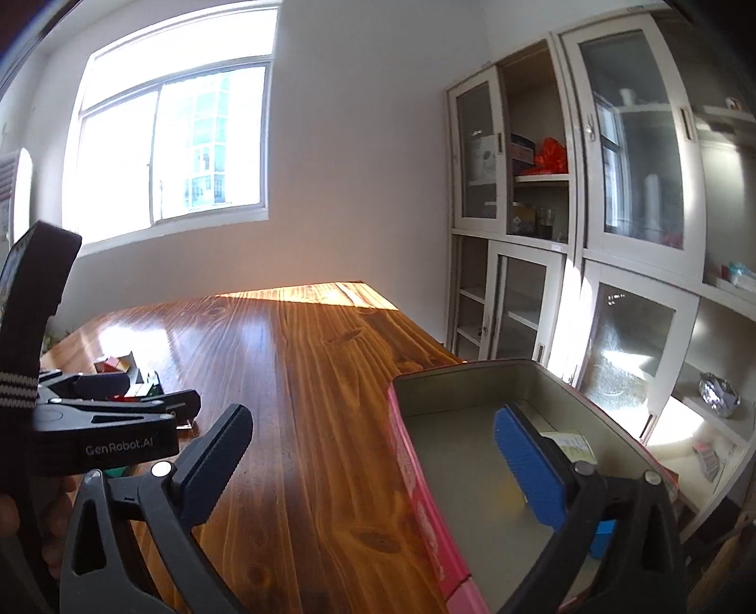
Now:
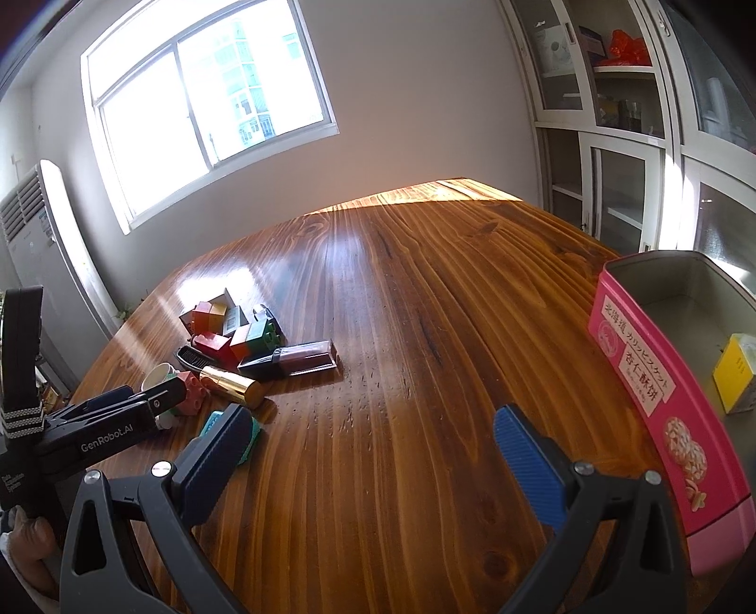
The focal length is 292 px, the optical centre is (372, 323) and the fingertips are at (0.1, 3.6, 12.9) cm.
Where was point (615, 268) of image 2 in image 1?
[414, 379]
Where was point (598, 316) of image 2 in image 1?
[388, 417]
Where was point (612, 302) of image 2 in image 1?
[391, 408]
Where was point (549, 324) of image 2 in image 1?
[354, 420]
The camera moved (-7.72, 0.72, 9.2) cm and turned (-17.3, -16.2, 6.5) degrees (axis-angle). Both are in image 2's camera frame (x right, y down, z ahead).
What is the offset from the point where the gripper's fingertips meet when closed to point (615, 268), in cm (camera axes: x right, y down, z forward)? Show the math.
Match in image 1: (414, 379)
Lens distortion: too large to triangulate
Depth ≈ 16.5 cm
Right of the camera ≈ 19.0 cm
Down from the camera ≈ -4.3 cm
Offset = (right, down, depth) − fingertips = (19.0, -4.3, 16.5) − (0.1, 3.6, 12.9) = (18.9, -7.9, 3.6) cm
Would closing now pinch that exact spot? no
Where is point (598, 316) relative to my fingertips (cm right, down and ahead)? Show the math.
Match in image 1: (388, 417)
Lens distortion: too large to triangulate
Depth ≈ 17.5 cm
Right of the camera ≈ 17.5 cm
Down from the camera ≈ -0.6 cm
Offset = (right, down, depth) − fingertips = (17.5, -0.6, 17.5) − (0.1, 3.6, 12.9) = (17.4, -4.2, 4.6) cm
Would closing now pinch that exact spot? no
